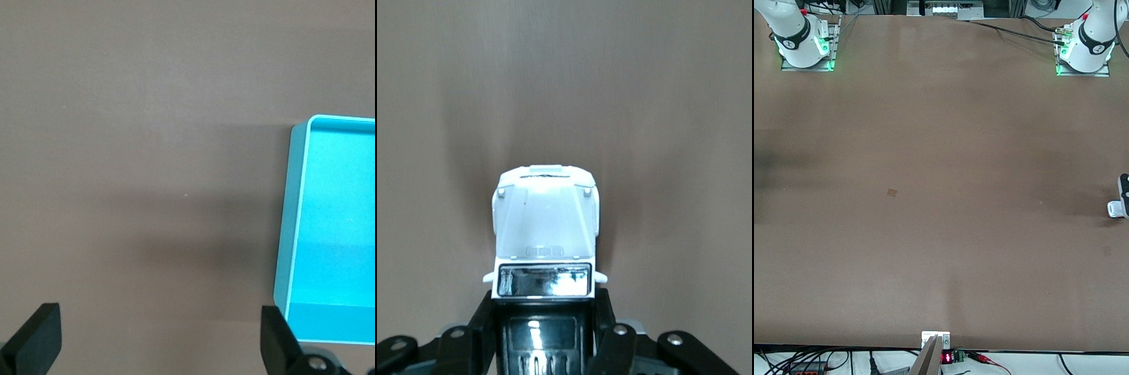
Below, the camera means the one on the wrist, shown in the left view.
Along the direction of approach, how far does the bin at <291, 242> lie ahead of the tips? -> Estimated 32.0 cm.
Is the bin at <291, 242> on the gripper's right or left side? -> Right, no doubt.
